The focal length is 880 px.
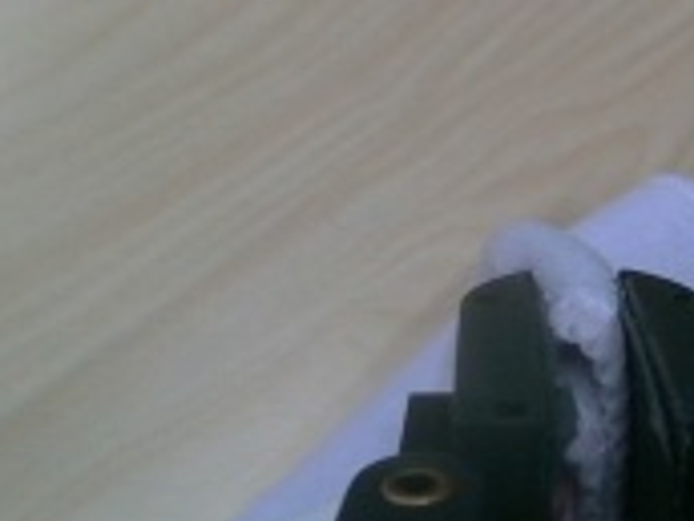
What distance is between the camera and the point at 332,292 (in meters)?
0.233

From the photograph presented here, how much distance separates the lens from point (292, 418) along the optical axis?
0.212m

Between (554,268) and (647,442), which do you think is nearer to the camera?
(647,442)

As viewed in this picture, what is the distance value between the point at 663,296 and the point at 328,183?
0.162m

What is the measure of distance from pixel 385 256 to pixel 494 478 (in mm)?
168

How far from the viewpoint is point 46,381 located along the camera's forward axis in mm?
210

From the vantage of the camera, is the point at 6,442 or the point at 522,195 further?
the point at 522,195

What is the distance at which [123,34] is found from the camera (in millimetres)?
273

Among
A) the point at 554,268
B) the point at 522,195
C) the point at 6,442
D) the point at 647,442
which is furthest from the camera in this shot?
the point at 522,195

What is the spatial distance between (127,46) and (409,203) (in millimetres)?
94

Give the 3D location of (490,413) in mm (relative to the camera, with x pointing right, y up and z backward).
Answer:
(13, -14, -78)

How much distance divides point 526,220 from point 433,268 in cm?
3.6

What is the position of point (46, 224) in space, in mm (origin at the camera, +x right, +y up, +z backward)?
(-73, 9, -233)

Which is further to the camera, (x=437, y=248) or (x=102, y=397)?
(x=437, y=248)

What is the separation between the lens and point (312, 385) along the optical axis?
21.8 centimetres

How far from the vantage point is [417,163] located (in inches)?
10.32

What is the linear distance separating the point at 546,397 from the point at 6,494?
0.150 metres

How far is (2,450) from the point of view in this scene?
0.200m

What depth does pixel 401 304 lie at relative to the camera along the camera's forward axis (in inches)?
9.21

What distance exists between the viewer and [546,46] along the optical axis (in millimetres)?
301

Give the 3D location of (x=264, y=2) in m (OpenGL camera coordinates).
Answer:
(-0.025, 0.082, -0.290)

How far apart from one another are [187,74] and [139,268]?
0.068m

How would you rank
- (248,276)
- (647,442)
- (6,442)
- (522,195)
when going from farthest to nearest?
(522,195) > (248,276) > (6,442) > (647,442)
